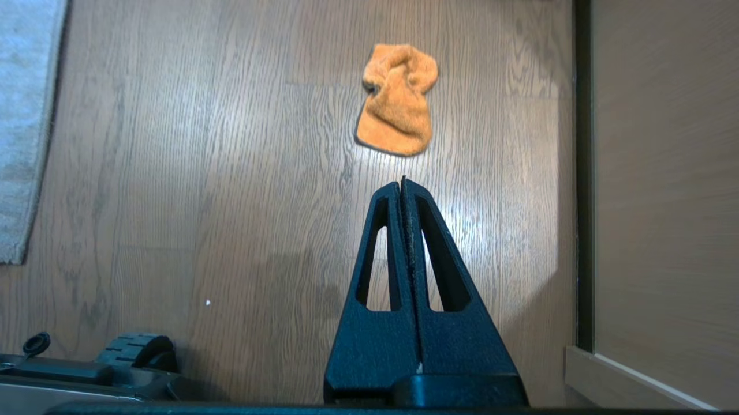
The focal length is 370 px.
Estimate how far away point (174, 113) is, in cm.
64.0
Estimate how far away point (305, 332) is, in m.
0.60
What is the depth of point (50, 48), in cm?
64.2
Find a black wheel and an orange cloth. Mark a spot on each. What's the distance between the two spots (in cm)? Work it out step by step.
Black wheel: at (140, 349), depth ≈ 49.4 cm
Orange cloth: at (401, 72), depth ≈ 61.6 cm
Offset across the image ≈ 55.3 cm
Depth offset = 61.6 − 49.4 = 12.2 cm
Distance = √(offset across the image² + depth offset²) = √(55.3² + 12.2²) = 56.6 cm
